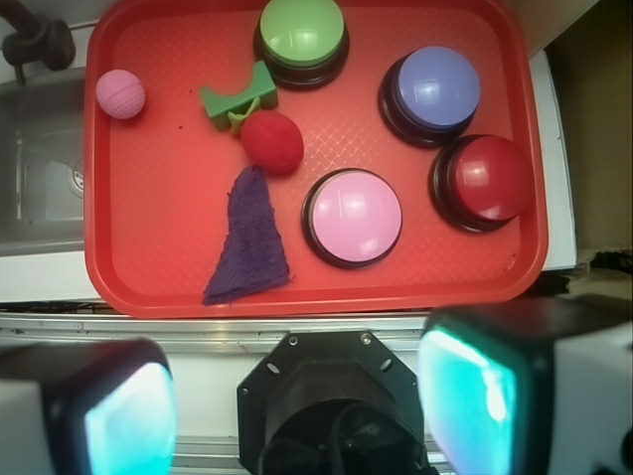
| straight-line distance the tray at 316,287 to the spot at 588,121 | 30.9 centimeters |
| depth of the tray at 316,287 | 29.3 centimeters |
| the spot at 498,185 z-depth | 27.9 centimeters |
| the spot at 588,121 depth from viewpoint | 30.5 centimeters |
